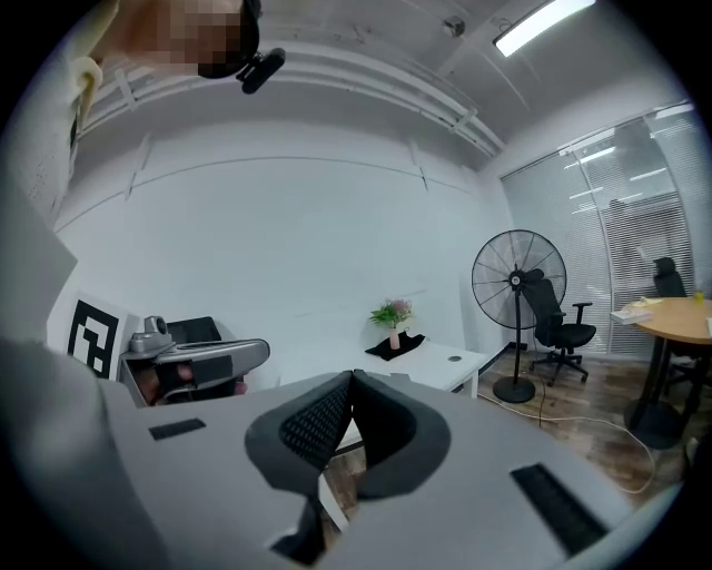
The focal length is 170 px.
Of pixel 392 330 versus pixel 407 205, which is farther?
pixel 407 205

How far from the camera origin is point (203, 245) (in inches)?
28.55

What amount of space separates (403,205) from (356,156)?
539 millimetres

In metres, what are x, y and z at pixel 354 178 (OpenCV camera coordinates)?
(-0.007, -0.810, 1.091)

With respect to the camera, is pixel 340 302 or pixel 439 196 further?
pixel 439 196

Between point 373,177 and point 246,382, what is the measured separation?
161.1 cm

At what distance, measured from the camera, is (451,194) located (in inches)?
59.33

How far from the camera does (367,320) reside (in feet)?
3.469

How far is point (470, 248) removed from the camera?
5.043 ft

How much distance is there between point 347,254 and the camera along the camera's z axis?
1036 millimetres

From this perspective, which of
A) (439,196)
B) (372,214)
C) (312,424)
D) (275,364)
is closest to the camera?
(312,424)

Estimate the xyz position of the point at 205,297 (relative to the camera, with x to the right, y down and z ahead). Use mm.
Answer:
(-799, 40, 722)

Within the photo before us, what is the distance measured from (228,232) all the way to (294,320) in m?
0.623

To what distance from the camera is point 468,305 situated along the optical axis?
1.459 m

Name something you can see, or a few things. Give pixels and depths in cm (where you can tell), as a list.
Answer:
- standing fan (516, 281)
- small plant (394, 317): 98.6 cm

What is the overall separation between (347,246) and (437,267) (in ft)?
2.609

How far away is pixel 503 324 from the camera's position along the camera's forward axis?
1097 millimetres

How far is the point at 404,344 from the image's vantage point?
100.9 cm
